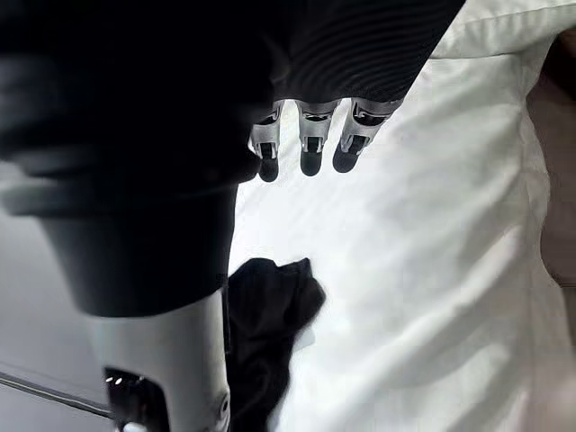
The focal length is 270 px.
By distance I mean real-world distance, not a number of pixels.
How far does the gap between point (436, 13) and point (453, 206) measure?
210 mm

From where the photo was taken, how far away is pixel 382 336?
211mm

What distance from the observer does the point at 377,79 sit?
8.4 cm

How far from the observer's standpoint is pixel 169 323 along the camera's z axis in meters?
0.062

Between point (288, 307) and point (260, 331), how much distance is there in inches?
1.31

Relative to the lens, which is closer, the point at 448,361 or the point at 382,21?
the point at 382,21

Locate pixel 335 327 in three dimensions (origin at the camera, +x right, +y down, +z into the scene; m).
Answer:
(0.047, 0.089, 0.240)

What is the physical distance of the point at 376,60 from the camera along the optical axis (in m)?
0.076

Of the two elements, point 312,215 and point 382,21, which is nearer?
point 382,21

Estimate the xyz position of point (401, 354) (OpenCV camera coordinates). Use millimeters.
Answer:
(87, 93, 198)

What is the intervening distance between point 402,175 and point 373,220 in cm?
5.6

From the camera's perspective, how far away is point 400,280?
0.748ft

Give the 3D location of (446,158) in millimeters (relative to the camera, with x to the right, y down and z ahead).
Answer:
(163, -67, 269)

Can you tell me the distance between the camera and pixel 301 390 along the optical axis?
0.743 feet

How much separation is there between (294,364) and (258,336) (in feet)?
0.126

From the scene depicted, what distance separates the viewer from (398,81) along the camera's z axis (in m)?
0.085

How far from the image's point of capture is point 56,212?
5.1cm

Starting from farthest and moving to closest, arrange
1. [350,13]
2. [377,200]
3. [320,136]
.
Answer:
[377,200], [320,136], [350,13]

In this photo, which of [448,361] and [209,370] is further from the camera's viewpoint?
[448,361]

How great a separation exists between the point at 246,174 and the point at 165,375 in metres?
0.052

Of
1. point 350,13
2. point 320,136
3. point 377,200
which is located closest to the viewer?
point 350,13

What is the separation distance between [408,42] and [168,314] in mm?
91

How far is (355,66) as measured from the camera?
0.255 ft
